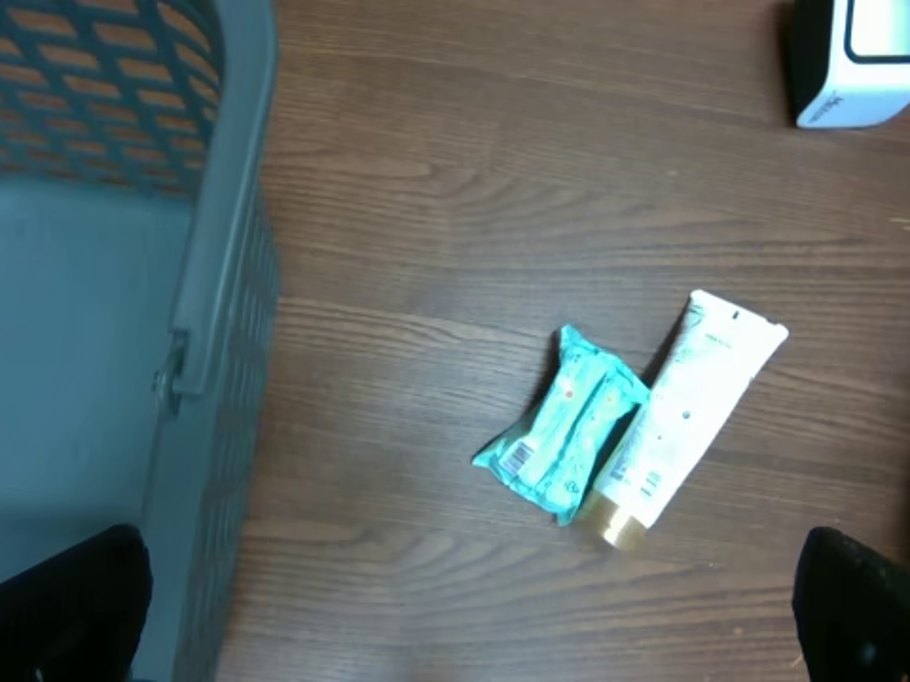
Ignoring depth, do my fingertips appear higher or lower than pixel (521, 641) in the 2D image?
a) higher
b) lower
a
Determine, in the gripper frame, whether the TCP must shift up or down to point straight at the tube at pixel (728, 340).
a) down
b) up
a
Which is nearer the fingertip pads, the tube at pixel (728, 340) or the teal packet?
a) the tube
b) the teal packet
b
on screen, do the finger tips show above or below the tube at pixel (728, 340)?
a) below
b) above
a
